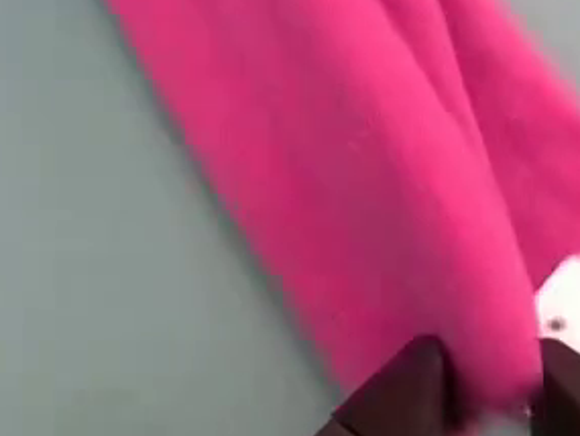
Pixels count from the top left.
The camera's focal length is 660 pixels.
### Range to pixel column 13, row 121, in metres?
0.179 m

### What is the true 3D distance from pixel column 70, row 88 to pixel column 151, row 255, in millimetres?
48 mm

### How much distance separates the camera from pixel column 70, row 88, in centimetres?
17.9 cm

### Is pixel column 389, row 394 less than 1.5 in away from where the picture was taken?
no

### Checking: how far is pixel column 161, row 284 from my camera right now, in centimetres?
16.5 cm

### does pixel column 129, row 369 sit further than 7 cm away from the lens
yes

